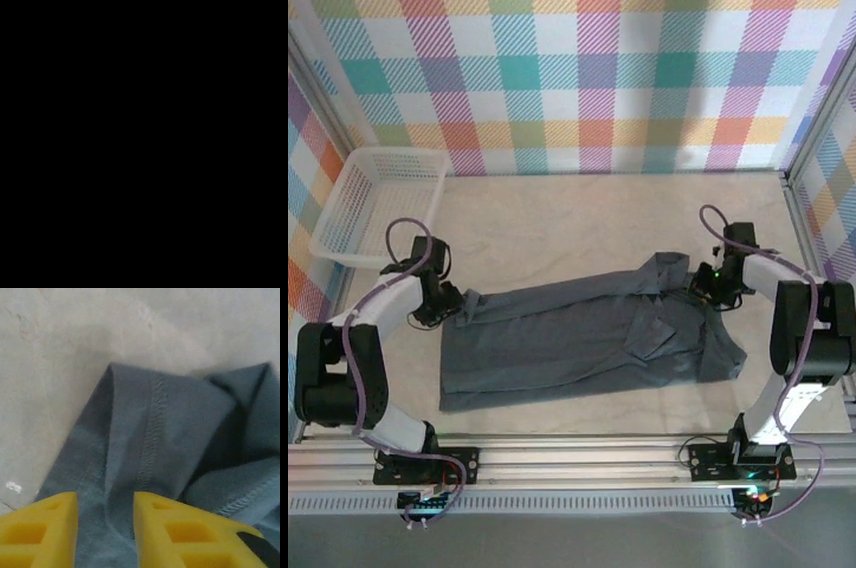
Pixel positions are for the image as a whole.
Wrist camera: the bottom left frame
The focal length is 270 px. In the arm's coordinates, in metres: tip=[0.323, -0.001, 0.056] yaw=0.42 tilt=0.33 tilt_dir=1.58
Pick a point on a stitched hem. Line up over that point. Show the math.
Stitched hem: at (151, 425)
Where the gripper would land: (95, 471)
Offset right in the picture ≈ 0.022 m
Offset up in the picture ≈ 0.024 m
Picture right, in the arm's axes = (cos(yaw), sin(yaw)) = (cos(0.42), sin(0.42)) = (0.913, 0.408)
Picture up, in the arm's axes = (-sin(yaw), cos(yaw)) = (-0.408, 0.913)
Move = offset right × picture right + offset up × picture up = 0.022 × (0.913, 0.408) + 0.024 × (-0.408, 0.913) = (0.010, 0.031) m
Goal = tip + move = (0.323, -0.001) + (0.010, 0.031) = (0.333, 0.030) m
Length of the move = √(0.010² + 0.031²) = 0.033 m
Already lined up (within 0.02 m)? 0.033 ≥ 0.02, so no
